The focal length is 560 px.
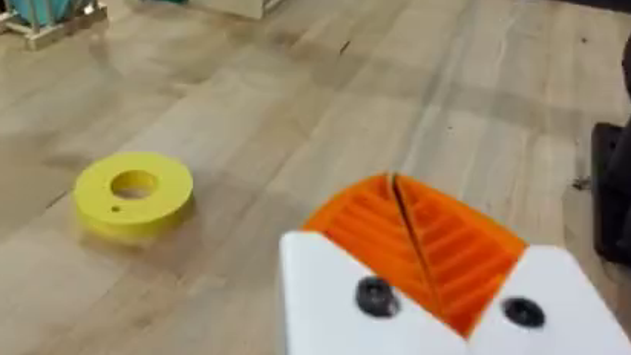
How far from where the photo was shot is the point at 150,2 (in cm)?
75.3

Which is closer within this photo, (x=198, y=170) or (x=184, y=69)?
(x=198, y=170)

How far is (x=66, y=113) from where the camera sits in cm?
50.7

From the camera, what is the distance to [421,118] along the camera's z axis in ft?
1.866

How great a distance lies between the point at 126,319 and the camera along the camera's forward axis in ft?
1.101

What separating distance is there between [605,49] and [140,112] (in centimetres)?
59.8

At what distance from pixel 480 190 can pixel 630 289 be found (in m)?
0.126

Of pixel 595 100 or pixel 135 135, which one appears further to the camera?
pixel 595 100

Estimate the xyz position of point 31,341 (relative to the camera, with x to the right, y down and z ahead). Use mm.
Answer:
(-167, 97, 314)

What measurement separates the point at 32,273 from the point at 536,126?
478 millimetres

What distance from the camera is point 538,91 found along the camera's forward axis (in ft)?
2.101

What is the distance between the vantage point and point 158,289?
35.7 cm

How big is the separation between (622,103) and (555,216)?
25.0 cm

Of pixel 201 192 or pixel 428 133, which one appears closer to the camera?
pixel 201 192

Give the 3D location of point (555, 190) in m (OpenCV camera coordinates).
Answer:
(0.200, 0.011, 0.495)

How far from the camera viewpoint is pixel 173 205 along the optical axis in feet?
1.313

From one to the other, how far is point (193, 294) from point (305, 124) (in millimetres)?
229

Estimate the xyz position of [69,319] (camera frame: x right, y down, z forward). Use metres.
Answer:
(-0.150, 0.087, 0.330)

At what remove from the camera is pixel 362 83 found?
2.025ft

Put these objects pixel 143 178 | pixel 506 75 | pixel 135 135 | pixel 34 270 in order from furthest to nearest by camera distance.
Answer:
pixel 506 75 → pixel 135 135 → pixel 143 178 → pixel 34 270

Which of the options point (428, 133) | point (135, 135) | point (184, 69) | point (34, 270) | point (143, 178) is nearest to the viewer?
point (34, 270)

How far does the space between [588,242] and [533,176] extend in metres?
0.081

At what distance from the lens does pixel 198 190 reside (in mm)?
441
